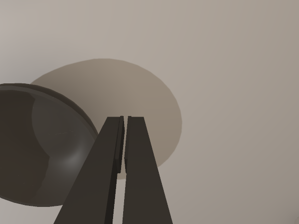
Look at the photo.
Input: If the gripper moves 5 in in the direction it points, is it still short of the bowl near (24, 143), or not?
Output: No
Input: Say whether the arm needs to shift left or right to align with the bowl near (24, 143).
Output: Left
